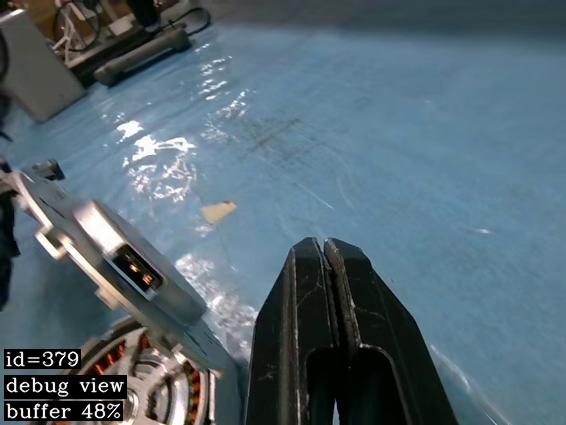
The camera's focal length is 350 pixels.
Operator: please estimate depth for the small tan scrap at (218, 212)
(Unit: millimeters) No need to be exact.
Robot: about 269 mm
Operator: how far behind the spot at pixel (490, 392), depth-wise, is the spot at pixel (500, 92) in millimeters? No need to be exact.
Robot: about 118 mm
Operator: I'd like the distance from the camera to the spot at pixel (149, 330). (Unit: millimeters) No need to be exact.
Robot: about 102 mm
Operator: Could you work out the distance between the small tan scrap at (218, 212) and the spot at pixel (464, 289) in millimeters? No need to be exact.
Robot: about 176 mm
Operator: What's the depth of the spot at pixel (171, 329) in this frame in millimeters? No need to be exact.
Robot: about 108 mm
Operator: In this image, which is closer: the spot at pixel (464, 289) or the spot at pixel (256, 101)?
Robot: the spot at pixel (464, 289)
